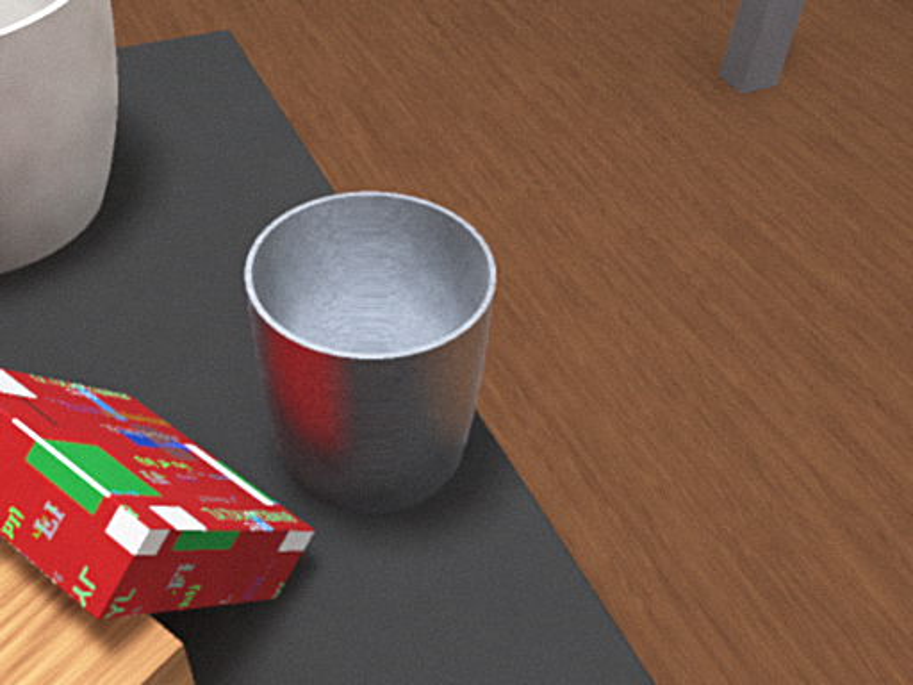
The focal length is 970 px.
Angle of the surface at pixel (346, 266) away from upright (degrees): 1
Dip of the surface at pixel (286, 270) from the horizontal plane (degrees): 89
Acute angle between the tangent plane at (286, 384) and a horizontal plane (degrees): 89
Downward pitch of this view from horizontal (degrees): 46
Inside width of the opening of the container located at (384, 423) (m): 0.09
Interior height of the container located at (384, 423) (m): 0.09
